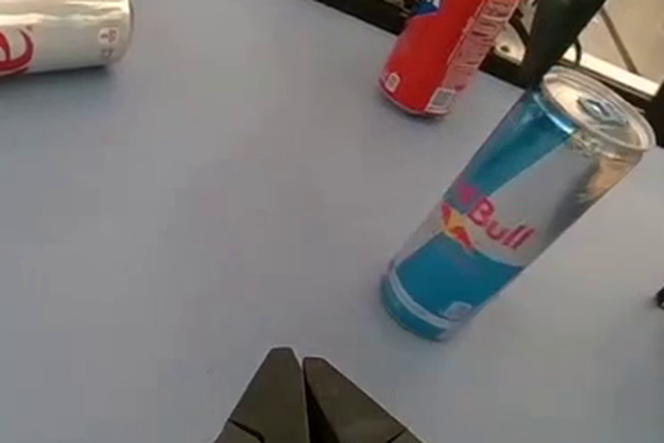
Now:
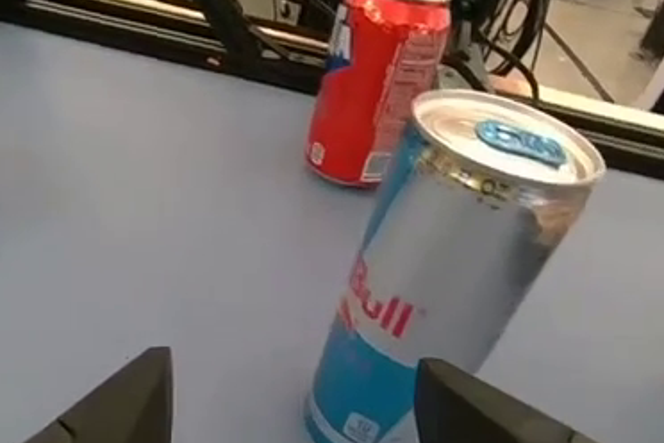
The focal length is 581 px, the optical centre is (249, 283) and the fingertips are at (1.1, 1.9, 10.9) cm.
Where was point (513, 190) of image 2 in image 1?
[598, 147]
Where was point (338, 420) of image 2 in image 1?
[434, 304]
